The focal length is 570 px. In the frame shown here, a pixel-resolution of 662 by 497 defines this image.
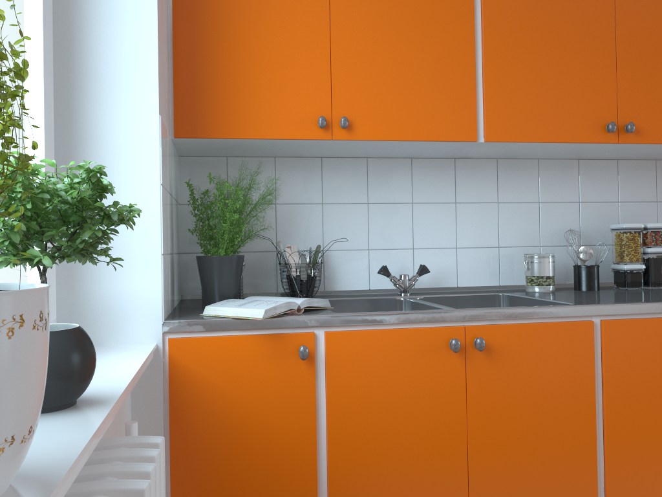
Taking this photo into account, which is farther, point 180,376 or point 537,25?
point 537,25

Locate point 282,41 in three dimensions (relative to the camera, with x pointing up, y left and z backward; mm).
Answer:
(667, 105, -1902)

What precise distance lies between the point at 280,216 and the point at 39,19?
1.13 metres

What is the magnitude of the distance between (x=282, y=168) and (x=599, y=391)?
4.40 ft

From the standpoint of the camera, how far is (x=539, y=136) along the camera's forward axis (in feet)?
6.71

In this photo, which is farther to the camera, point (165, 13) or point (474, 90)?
point (474, 90)

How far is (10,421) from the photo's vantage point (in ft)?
1.78

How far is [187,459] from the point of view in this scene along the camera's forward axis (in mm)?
1530

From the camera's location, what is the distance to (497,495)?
1.67m

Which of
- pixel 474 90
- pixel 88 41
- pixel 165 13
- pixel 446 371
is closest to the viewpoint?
pixel 88 41

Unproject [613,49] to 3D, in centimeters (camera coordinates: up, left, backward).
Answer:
(70, -110, -210)

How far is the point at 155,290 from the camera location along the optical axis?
152 cm

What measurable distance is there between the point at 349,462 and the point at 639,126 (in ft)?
5.24

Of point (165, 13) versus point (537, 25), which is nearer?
point (165, 13)

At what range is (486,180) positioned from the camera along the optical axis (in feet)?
7.86

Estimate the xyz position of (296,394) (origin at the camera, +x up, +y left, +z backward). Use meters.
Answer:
(-0.42, 0.05, -1.58)

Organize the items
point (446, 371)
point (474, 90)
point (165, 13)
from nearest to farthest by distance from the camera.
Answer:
point (446, 371), point (165, 13), point (474, 90)

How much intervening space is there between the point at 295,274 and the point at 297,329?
50 centimetres

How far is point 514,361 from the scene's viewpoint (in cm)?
168

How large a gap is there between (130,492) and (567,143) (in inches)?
74.4

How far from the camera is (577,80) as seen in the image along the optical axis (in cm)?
207

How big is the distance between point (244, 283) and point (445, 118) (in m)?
0.97

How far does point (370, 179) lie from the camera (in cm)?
231
